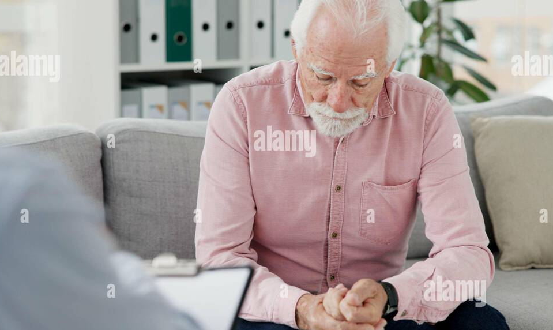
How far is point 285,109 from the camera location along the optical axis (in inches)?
60.5

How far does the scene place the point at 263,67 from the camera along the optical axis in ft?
5.31

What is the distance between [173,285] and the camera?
2.40 feet

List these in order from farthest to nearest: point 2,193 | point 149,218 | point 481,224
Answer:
point 149,218, point 481,224, point 2,193

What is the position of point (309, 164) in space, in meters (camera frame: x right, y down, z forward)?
(0.07, 0.00, 1.52)

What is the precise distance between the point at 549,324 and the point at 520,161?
48 centimetres

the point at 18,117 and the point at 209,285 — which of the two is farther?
the point at 18,117

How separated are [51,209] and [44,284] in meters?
0.04

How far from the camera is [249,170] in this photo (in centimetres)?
150

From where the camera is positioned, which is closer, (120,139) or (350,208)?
(350,208)

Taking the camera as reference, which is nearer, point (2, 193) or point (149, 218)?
point (2, 193)

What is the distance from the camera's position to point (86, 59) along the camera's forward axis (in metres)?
2.57

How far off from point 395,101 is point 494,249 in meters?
0.75

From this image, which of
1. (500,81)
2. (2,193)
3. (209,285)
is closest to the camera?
(2,193)

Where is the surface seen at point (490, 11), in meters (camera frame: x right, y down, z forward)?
(0.98, -0.70, 3.42)

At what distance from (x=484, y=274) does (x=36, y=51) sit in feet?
6.35

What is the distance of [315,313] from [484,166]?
0.90 meters

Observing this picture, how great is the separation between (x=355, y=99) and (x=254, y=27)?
4.43 ft

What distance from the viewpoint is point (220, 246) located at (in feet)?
4.66

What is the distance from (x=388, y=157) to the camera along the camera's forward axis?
5.03ft

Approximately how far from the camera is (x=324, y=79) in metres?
1.47

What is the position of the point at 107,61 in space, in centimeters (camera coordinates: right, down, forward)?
(-57, -35, 253)

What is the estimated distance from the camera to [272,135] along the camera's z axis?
1510 mm
